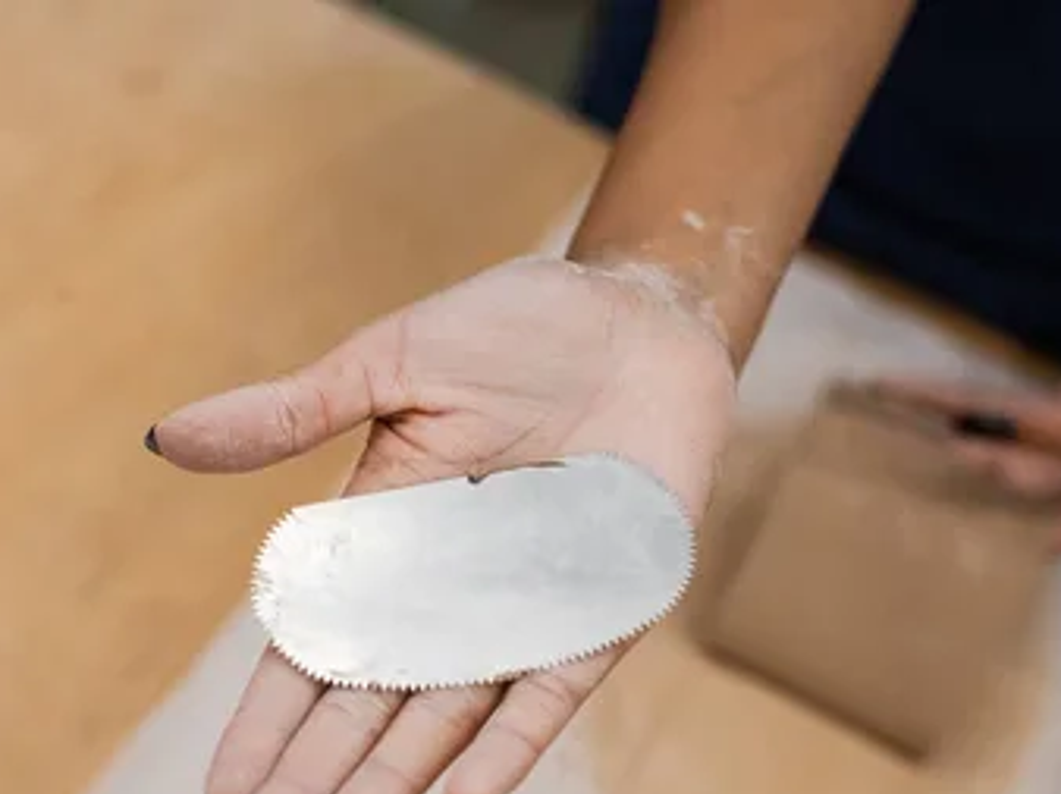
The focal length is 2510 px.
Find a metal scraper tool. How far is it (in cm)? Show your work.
Position in the image: (475, 575)
Opposite edges: (255, 610), (695, 538)
Apparent span = √((695 - 255)² + (610 - 538)²) = 446 px
True span ≈ 11.3 cm
Distance from the camera = focal length · true span / apparent span = 2510 · 11.3 / 446 = 63.6 cm
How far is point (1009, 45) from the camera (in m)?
0.792
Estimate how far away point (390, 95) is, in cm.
87.1
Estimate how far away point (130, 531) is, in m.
0.758
